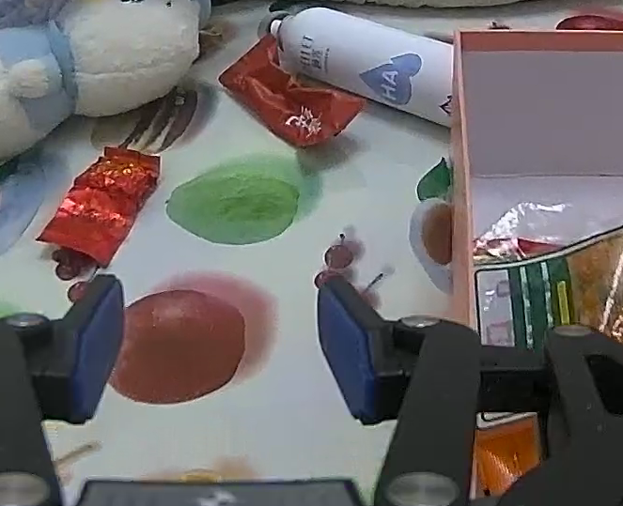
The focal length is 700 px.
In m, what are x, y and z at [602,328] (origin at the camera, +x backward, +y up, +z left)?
(-0.310, -0.040, -0.137)

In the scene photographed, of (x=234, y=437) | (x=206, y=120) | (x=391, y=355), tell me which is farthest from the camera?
(x=206, y=120)

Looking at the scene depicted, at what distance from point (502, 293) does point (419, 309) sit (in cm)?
6.8

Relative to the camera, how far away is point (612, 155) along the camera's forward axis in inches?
17.76

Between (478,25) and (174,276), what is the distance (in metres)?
0.368

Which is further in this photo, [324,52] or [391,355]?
[324,52]

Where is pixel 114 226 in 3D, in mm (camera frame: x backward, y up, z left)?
(-476, 17, 137)

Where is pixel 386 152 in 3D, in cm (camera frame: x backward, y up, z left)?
(-50.8, 7.3, -5.6)

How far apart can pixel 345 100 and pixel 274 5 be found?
22.5cm

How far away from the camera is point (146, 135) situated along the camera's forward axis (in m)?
0.544

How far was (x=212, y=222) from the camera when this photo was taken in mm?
476

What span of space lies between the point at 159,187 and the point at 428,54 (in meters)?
0.221

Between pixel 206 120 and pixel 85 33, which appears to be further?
pixel 206 120

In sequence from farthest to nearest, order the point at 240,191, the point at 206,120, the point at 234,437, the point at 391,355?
the point at 206,120
the point at 240,191
the point at 234,437
the point at 391,355

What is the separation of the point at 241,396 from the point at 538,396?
0.304m

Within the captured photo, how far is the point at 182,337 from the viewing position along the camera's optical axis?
41.2cm

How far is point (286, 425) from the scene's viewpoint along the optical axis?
0.368 m

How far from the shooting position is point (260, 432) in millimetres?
365

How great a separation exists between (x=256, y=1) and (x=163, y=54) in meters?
0.194

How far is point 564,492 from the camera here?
6.1 cm

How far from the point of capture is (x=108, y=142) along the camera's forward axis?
1.781 ft

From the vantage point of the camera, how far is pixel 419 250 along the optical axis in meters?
0.445
